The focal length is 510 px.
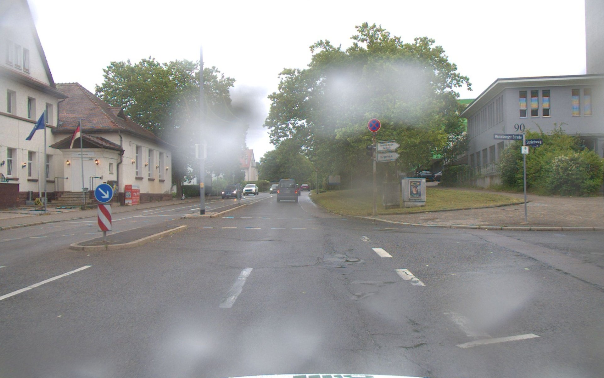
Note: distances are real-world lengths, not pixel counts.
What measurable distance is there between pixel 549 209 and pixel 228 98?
38.1 m

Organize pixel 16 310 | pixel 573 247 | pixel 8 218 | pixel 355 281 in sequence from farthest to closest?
pixel 8 218, pixel 573 247, pixel 355 281, pixel 16 310

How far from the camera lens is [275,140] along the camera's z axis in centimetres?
4745

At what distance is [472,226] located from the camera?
17.8 meters

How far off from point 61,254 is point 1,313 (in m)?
5.51

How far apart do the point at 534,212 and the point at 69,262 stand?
17.9 m

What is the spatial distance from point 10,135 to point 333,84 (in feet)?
74.8

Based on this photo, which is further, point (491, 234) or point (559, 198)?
point (559, 198)

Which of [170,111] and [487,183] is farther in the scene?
[170,111]

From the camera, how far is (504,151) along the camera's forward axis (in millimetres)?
35923

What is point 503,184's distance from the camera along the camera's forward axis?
37583 millimetres

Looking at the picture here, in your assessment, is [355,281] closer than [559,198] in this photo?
Yes

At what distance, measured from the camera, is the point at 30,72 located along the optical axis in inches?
1376

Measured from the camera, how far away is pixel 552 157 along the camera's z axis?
29.8 meters

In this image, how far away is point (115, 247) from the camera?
1149cm

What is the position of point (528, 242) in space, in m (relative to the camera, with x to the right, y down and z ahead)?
(5.72, 1.38, 13.10)

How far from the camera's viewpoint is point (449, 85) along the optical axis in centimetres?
5593

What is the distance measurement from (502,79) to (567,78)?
15.9 ft

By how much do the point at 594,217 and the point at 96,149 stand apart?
30160 millimetres

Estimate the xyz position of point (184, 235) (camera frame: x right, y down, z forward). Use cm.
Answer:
(-341, 132, 1417)

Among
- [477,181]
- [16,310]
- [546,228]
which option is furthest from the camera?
[477,181]

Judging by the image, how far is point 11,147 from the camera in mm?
32083

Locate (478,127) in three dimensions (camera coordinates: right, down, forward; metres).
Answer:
(17.46, -5.67, 51.81)
